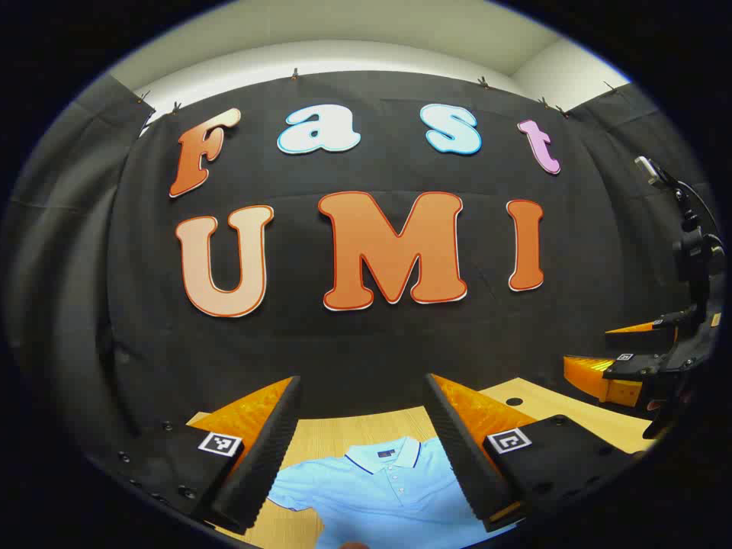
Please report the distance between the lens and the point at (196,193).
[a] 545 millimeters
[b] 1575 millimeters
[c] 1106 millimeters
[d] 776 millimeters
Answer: [a] 545 millimeters
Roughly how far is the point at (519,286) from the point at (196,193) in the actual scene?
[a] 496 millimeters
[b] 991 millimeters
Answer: [b] 991 millimeters
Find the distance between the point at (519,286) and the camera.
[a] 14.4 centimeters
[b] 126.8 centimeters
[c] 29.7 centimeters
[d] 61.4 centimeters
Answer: [d] 61.4 centimeters
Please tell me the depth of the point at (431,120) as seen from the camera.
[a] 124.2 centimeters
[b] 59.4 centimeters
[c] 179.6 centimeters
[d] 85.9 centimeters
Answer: [b] 59.4 centimeters
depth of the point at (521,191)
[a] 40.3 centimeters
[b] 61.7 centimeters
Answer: [b] 61.7 centimeters
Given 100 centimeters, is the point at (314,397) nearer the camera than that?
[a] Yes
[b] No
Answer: [a] Yes
